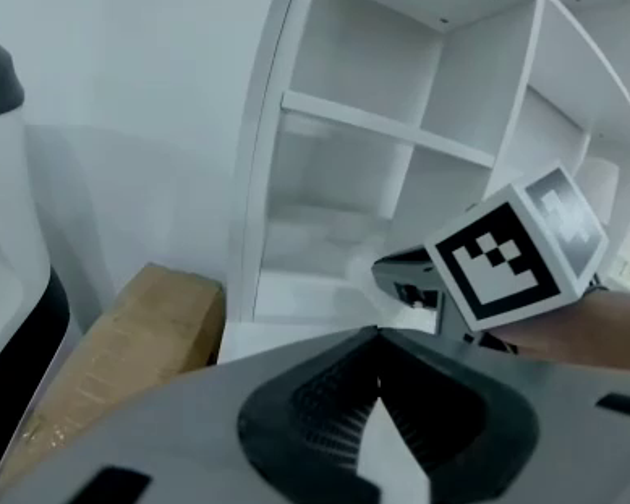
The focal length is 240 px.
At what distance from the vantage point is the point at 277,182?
1.608ft

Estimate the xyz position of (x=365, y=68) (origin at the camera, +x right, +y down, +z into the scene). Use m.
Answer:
(0.081, -0.348, 0.380)

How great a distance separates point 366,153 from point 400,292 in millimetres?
369

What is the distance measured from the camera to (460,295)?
125 millimetres

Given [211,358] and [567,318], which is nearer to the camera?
[567,318]

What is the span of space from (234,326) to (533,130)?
84.1cm

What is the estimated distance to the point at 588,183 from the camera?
16.02 inches

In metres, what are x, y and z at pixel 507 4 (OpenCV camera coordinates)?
(0.252, -0.344, 0.163)

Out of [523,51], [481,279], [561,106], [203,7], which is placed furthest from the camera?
[561,106]

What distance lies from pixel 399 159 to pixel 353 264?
0.252 m

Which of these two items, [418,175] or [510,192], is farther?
[418,175]

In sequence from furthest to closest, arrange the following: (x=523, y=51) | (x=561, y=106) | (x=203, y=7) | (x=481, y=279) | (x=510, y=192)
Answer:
1. (x=561, y=106)
2. (x=203, y=7)
3. (x=523, y=51)
4. (x=481, y=279)
5. (x=510, y=192)

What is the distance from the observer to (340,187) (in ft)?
1.657

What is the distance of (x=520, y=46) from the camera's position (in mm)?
169

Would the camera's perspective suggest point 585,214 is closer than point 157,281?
Yes

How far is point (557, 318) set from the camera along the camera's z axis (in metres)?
0.099

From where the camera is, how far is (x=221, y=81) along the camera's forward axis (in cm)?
39.9

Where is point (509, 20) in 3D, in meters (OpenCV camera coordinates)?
(0.255, -0.320, 0.174)

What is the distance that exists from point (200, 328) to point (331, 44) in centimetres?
55.2

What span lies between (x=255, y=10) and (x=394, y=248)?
55.4 cm

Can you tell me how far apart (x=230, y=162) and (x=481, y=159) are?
1.454ft

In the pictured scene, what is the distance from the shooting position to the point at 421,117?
0.429 metres

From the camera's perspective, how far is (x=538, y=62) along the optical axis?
0.894 ft
